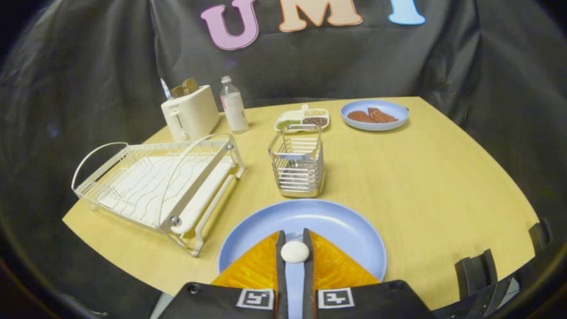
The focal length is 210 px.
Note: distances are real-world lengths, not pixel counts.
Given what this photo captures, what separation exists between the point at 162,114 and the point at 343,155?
3.789ft

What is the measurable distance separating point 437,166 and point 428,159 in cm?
3.2

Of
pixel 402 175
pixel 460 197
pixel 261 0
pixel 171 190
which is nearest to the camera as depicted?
pixel 460 197

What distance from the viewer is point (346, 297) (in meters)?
0.063

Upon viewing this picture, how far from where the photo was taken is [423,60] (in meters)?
0.599

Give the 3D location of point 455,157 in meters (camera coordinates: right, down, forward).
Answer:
(0.366, 0.000, 0.332)

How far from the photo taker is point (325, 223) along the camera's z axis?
28.5cm

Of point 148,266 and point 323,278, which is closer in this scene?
point 323,278

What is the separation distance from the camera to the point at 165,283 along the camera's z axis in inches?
9.14

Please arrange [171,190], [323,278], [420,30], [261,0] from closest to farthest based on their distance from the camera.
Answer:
[323,278] < [171,190] < [420,30] < [261,0]

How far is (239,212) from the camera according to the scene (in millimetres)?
352

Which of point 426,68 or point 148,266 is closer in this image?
point 148,266

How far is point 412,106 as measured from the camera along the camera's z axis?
58.9 centimetres

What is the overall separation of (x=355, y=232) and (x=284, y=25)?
35.27 inches

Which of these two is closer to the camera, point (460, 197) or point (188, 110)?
point (460, 197)

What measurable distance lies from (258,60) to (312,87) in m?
0.288

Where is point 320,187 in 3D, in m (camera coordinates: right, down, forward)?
(0.065, 0.057, 0.358)

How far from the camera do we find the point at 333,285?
7.9cm

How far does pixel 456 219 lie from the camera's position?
222 millimetres

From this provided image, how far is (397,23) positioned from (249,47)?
662 millimetres

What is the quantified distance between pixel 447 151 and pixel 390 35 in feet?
2.000

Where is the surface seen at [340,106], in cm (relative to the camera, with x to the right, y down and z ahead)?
(19.4, -21.0, 67.9)

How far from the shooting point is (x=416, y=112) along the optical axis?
0.541 m
